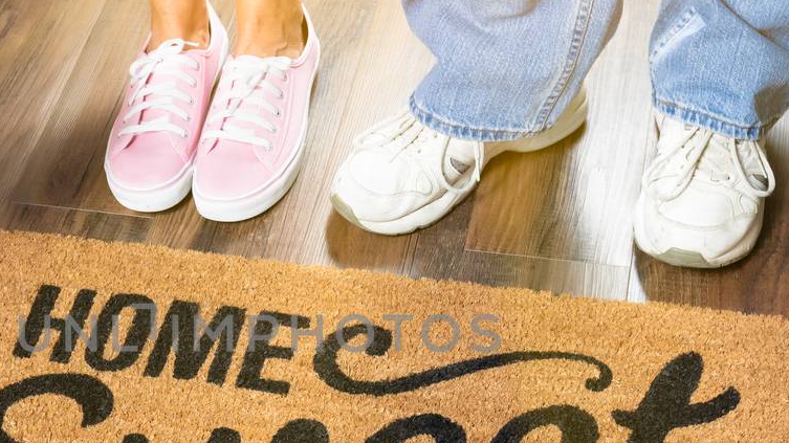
range offset the spot at pixel 15,27 behind the spot at pixel 174,289: 0.3 m
distance camera to the pink sneaker at 255,133: 1.5 m
range to the spot at pixel 52,129: 1.6 m
the spot at pixel 66,181 depth estimate: 1.6 m
